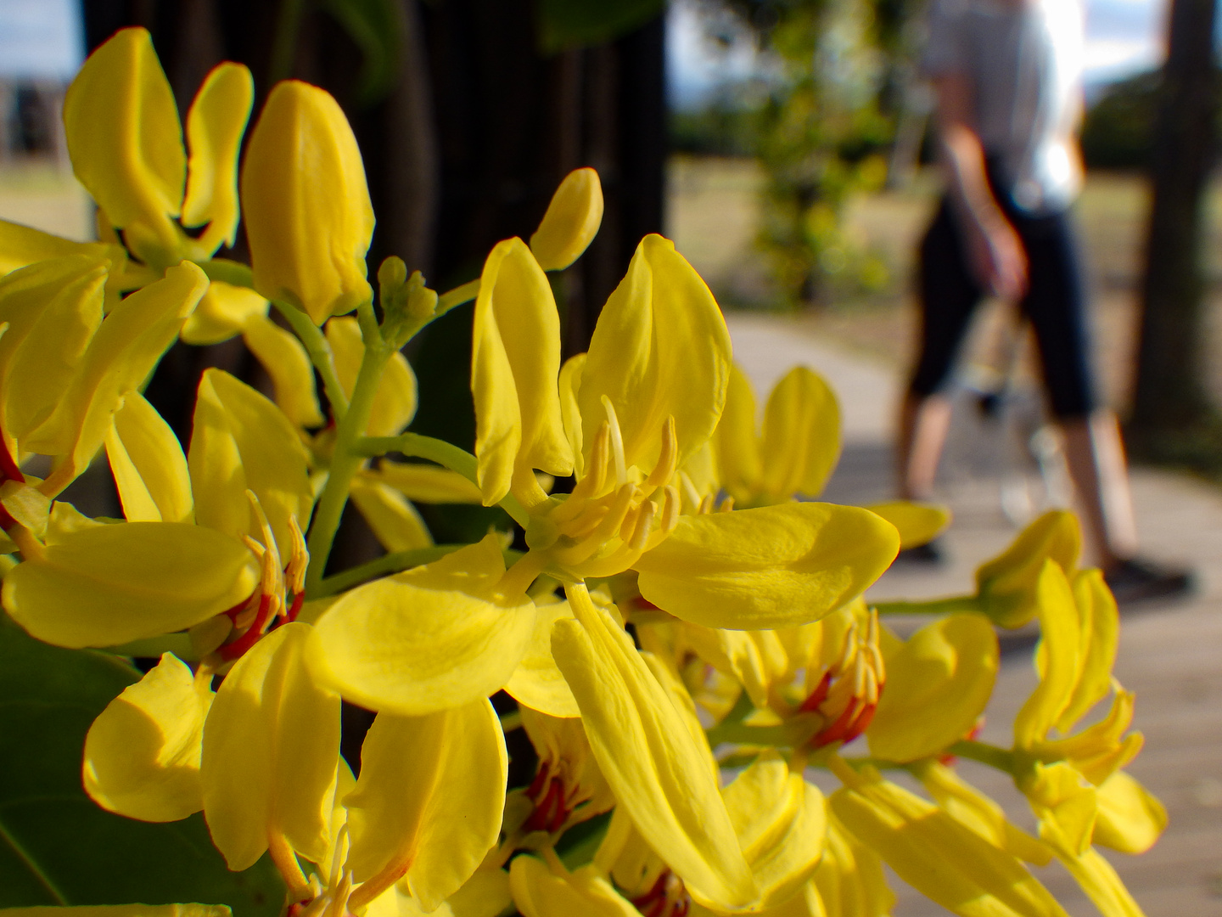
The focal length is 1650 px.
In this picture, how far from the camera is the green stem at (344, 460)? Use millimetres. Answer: 96 millimetres
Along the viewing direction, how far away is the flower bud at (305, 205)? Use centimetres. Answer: 9.6 centimetres
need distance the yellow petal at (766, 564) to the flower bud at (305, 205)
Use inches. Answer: 1.3 inches
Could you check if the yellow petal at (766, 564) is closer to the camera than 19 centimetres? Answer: yes
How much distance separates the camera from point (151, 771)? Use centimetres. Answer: 9.2 centimetres
